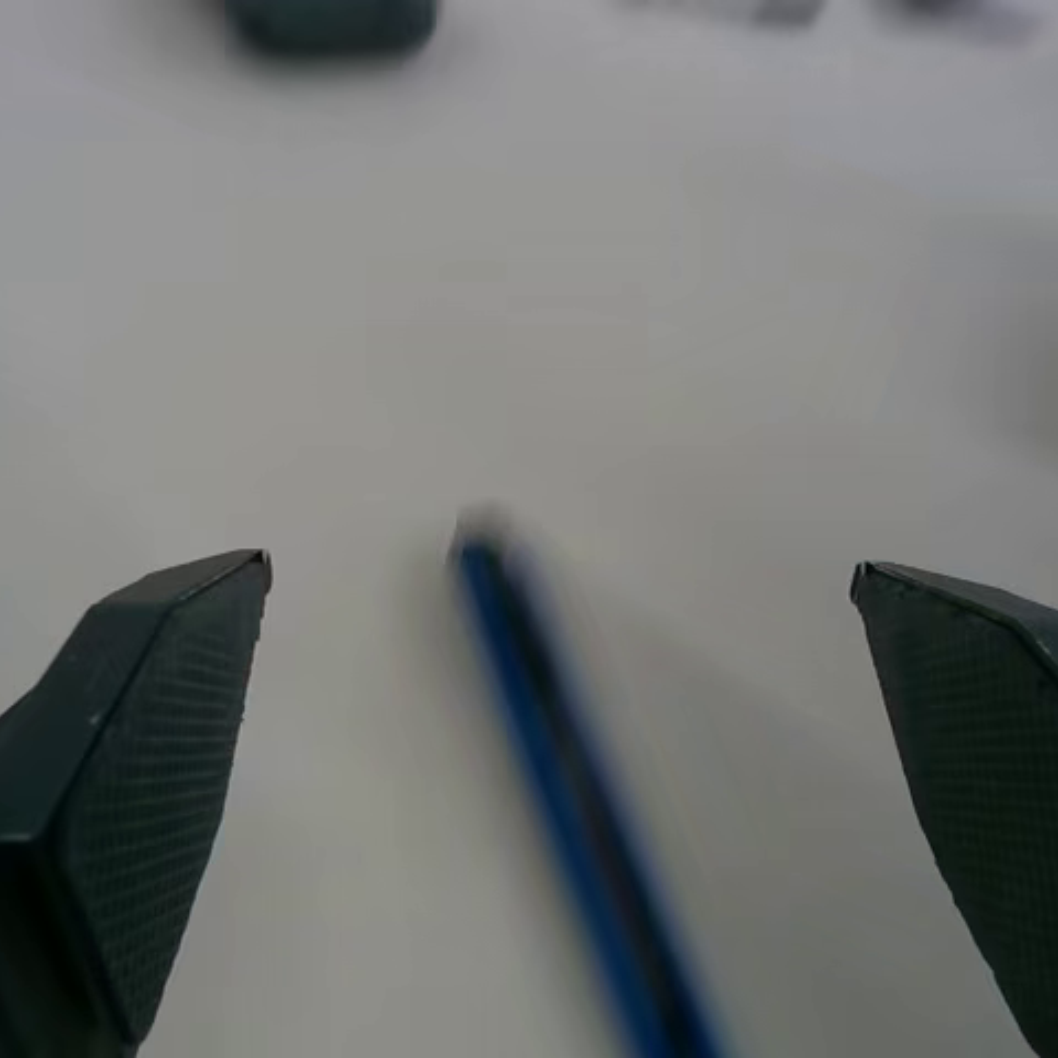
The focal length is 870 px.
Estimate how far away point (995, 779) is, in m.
0.075
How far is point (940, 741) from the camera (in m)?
0.084
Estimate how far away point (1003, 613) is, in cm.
7.5
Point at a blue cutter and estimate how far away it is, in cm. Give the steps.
Position in the image: (574, 799)
Edge pixels: (540, 809), (608, 783)
Span in pixels = √((608 - 540)² + (809 - 783)²) = 73 px
Physical span ≈ 1.3 cm
Distance = focal length × physical span / span in pixels = 870 × 1.3 / 73 = 15.5 cm
